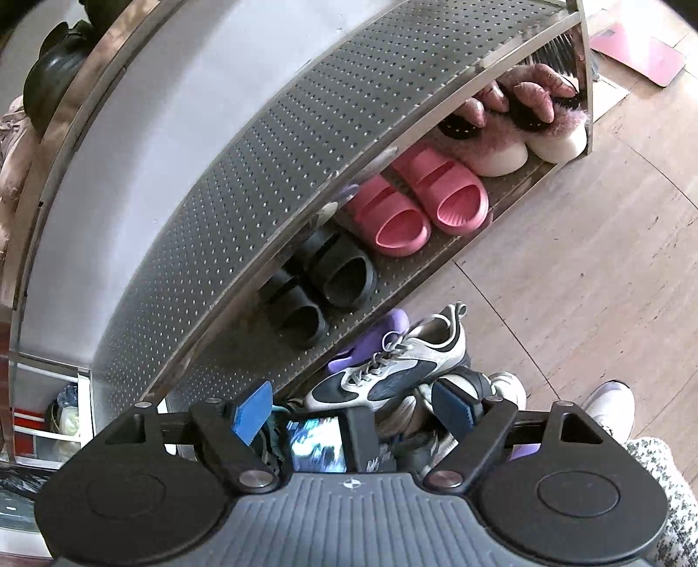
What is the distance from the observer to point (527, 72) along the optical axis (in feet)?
1.21

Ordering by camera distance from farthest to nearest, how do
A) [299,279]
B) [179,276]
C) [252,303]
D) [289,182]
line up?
1. [252,303]
2. [299,279]
3. [179,276]
4. [289,182]

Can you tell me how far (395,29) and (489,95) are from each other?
0.18 meters

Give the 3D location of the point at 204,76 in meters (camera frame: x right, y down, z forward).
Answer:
(-0.244, -0.366, 0.391)

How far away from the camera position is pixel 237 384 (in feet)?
2.26

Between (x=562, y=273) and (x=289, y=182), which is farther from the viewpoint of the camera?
(x=562, y=273)

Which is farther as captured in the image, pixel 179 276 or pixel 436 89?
pixel 179 276

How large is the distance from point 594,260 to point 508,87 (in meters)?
0.31

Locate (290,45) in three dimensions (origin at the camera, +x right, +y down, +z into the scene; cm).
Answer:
(-11.0, -43.2, 41.3)

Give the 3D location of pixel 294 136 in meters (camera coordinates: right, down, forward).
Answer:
(-0.081, -0.222, 0.390)

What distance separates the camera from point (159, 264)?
1.654 ft

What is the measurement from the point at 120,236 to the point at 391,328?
555 millimetres

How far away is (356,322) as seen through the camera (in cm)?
56.9

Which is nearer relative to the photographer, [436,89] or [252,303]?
[436,89]

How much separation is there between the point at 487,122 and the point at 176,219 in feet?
1.83

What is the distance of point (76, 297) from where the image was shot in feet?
1.75

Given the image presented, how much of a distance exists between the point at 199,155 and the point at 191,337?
33.2 cm

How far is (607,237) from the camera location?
0.42 meters

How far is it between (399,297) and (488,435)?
48.9cm

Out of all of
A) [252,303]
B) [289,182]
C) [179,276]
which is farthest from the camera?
[252,303]

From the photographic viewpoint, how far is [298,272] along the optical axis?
0.59 m

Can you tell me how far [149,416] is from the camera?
73 millimetres

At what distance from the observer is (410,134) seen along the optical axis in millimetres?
314
